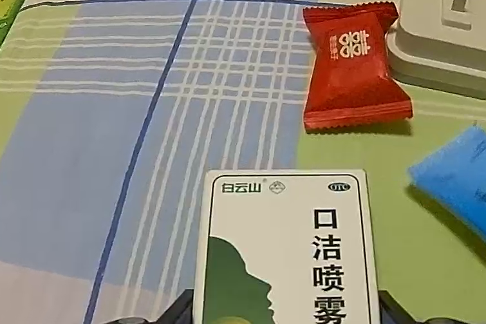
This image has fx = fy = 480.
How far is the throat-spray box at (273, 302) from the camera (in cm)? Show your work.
True size ≈ 5.3 cm
Edge pixels: (195, 303), (377, 301)
Size in the image = √((377 − 195)² + (303 − 301)²) = 182 px
Distance = focal length × true size ÷ size in the image = 480 × 5.3 ÷ 182 = 14.0 cm
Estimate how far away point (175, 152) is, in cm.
21.3
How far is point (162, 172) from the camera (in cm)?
20.8
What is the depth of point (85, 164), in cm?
21.2
